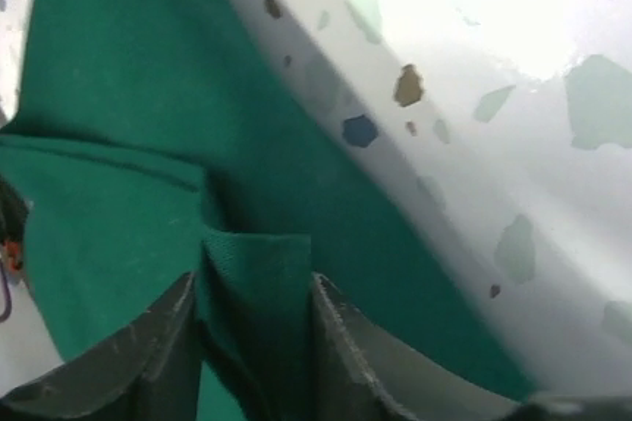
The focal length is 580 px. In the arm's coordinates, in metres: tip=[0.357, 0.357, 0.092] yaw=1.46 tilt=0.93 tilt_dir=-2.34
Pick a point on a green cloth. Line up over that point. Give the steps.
Green cloth: at (163, 156)
Spot straight below the gripper: (327, 252)
Error right in the image ≈ -0.049 m
Error up in the image ≈ 0.024 m
Image right, in the arm's axes = (cos(yaw), sin(yaw)) = (cos(1.46), sin(1.46)) = (0.111, 0.994)
Image up, in the arm's axes = (-sin(yaw), cos(yaw)) = (-0.994, 0.111)
Move = error right × image right + error up × image up = -0.049 × (0.111, 0.994) + 0.024 × (-0.994, 0.111) = (-0.029, -0.046) m
Target = tip + move = (0.357, 0.357) + (-0.029, -0.046) = (0.328, 0.311) m
Length of the move = √((-0.029)² + (-0.046)²) = 0.054 m
Lined up already (within 0.02 m)? 0.054 ≥ 0.02, so no
